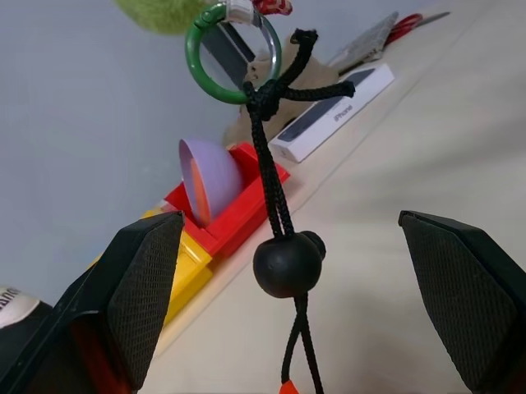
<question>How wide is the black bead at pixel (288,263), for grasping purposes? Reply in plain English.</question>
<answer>Side to side, the width of the black bead at pixel (288,263) is about 2.0cm.</answer>
